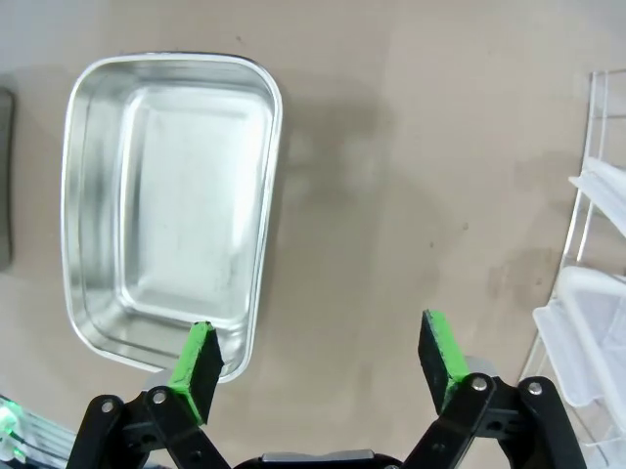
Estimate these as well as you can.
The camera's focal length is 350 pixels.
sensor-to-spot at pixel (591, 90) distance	19.7 centimeters
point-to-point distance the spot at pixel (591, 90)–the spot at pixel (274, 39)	24.1 centimeters
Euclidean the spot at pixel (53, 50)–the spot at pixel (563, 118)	39.7 centimeters
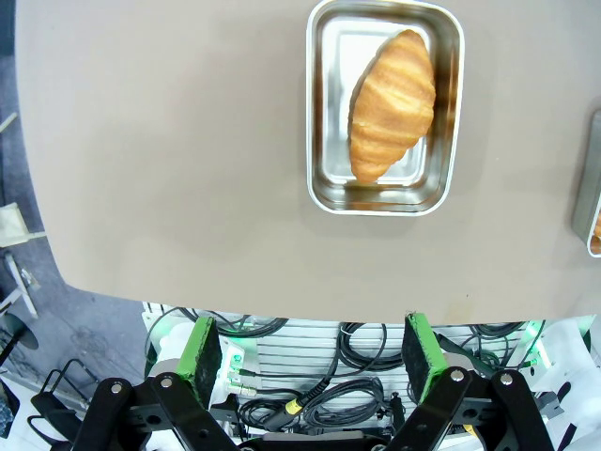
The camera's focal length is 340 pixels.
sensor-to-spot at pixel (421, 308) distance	41.8 centimeters
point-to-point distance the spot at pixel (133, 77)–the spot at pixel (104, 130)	7.2 centimeters
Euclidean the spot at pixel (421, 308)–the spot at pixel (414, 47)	31.4 centimeters
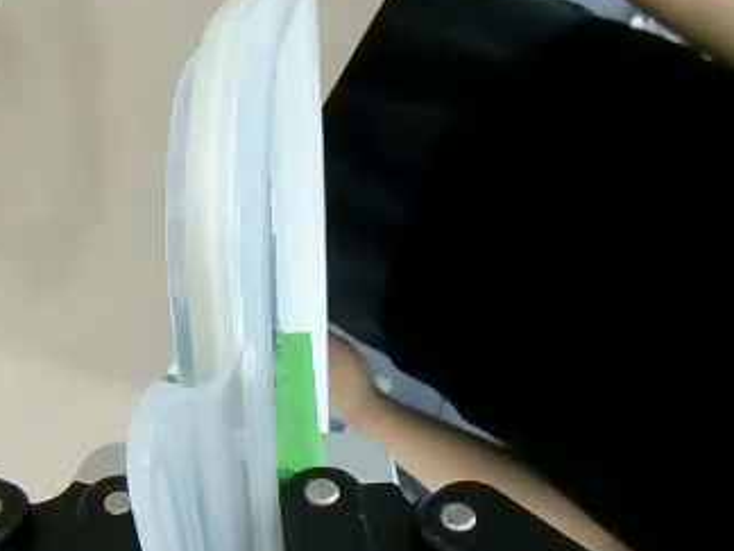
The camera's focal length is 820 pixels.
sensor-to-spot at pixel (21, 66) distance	43.8 centimeters
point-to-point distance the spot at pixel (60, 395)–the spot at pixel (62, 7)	27.1 centimeters
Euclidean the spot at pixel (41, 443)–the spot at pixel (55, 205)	18.5 centimeters
